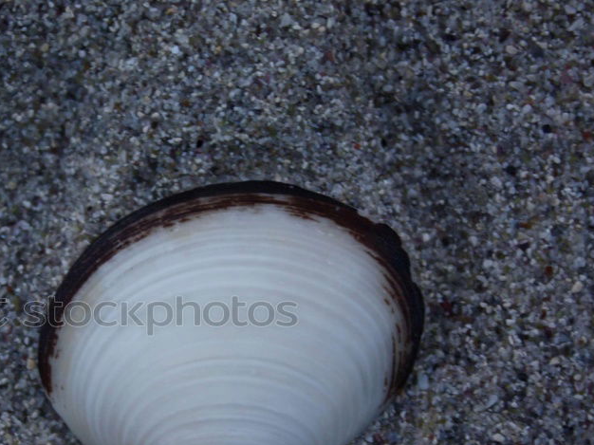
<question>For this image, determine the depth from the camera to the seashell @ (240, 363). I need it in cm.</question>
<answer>Roughly 14.6 centimetres from the viewpoint.</answer>
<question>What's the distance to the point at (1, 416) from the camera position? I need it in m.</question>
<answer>Somewhere near 0.156 metres.</answer>
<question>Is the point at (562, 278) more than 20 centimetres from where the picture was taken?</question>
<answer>No</answer>
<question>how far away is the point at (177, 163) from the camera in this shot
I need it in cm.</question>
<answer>It's about 15.5 centimetres away.</answer>
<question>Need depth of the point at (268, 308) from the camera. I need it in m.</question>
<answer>About 0.146 metres.</answer>
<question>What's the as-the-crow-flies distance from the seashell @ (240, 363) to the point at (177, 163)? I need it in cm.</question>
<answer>Roughly 2.9 centimetres in a straight line.</answer>
